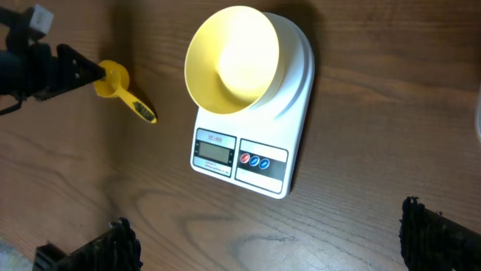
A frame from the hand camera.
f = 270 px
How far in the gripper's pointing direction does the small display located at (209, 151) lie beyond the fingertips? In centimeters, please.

Around 25.4 centimeters forward.

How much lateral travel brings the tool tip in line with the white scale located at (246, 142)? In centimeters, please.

1.8 centimeters left, roughly.

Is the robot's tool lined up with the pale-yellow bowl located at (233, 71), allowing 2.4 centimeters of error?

nope

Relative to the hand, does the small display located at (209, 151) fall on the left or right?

Left for the small display located at (209, 151).

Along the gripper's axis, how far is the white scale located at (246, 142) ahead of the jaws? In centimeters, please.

Something like 23.4 centimeters.

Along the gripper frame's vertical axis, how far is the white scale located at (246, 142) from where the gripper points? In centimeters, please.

It's 7.2 centimeters down in the gripper's frame.

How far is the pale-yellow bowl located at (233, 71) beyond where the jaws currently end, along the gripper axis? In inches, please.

10.4 inches more.

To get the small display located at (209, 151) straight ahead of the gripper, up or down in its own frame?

Move the gripper down.

